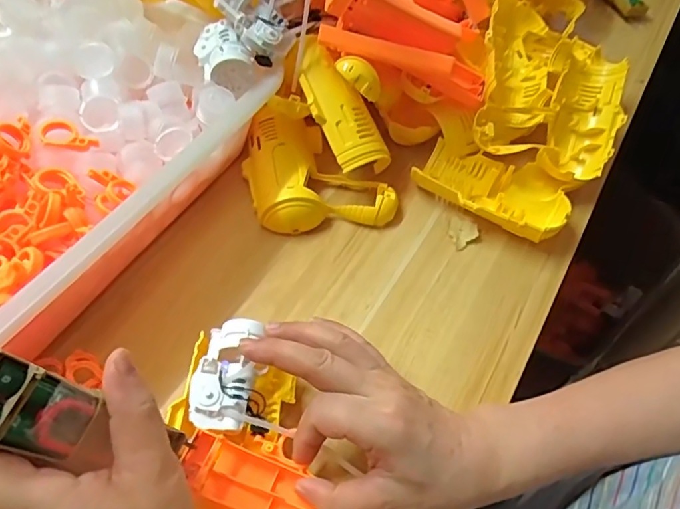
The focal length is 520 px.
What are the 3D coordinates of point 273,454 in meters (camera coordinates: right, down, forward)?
(-0.039, 0.119, 0.306)

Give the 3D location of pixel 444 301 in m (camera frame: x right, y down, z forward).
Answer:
(0.082, 0.037, 0.405)

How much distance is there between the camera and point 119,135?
1.241 feet

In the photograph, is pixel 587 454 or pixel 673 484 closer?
pixel 673 484

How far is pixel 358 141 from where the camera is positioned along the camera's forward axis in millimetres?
424

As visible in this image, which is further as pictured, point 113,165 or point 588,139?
point 588,139

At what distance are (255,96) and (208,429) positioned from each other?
247 millimetres

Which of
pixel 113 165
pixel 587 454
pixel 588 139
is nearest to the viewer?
pixel 587 454

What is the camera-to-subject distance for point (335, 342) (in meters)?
0.31

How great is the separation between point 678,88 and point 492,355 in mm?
635

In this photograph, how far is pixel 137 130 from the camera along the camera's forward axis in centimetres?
38.7

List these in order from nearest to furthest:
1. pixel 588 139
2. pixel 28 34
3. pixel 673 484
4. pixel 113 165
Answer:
pixel 673 484, pixel 113 165, pixel 28 34, pixel 588 139

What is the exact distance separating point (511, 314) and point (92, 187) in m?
0.32

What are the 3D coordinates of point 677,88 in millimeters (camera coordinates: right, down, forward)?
(501, -247, 768)

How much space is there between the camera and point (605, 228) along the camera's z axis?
0.85 metres

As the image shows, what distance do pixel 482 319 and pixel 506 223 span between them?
0.08 metres

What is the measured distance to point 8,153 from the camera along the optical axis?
1.108 ft

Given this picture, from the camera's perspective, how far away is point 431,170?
471mm

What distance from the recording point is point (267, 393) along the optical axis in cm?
34.3

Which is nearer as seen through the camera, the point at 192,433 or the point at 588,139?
the point at 192,433

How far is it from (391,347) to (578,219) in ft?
0.73

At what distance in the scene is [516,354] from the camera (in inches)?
15.23

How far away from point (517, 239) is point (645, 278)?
1.895ft
